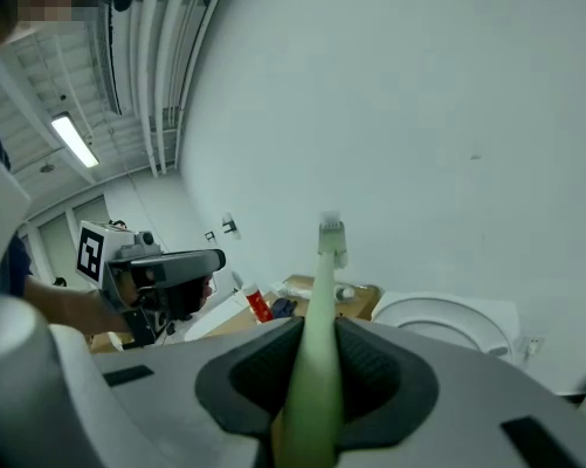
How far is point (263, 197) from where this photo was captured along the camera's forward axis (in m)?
1.021

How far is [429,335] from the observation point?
27.9cm

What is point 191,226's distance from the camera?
3.009 m

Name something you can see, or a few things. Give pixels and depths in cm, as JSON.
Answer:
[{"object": "toilet brush", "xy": [322, 287], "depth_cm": 13.4}, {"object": "toilet bowl", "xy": [453, 324], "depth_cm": 22.4}]

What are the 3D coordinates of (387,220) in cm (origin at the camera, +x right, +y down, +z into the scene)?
(29.2, -4.1, 49.5)

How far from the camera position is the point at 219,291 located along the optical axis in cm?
206.8

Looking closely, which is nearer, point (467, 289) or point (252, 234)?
point (467, 289)

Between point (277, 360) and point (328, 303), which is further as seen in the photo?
point (328, 303)

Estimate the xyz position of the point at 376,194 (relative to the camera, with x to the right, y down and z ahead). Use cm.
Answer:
(25.3, -12.2, 49.5)

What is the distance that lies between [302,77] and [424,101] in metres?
0.449

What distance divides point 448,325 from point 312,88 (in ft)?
2.570

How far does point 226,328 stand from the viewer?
2.557 feet

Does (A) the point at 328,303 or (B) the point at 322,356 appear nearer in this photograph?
(B) the point at 322,356

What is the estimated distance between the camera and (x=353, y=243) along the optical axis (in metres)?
0.637

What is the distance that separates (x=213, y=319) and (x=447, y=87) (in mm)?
1647

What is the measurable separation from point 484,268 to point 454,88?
0.466 meters

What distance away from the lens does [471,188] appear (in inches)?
11.04

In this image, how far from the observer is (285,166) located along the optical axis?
0.773 meters
